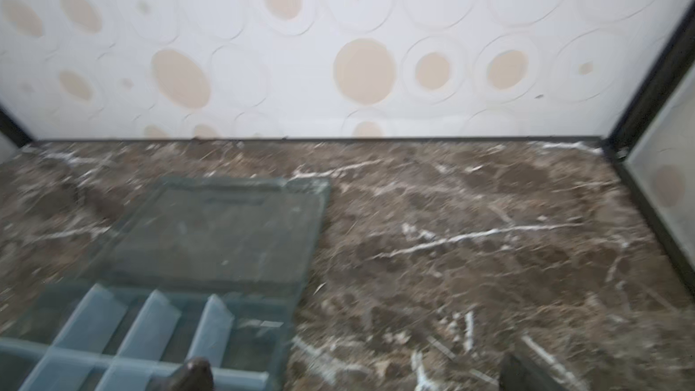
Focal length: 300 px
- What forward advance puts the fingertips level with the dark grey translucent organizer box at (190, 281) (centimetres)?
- 23.7 centimetres.
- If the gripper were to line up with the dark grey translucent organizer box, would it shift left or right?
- Left.
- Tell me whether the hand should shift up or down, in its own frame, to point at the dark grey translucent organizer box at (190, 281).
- Down.
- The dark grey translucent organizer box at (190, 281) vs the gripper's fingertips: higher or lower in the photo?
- Higher.
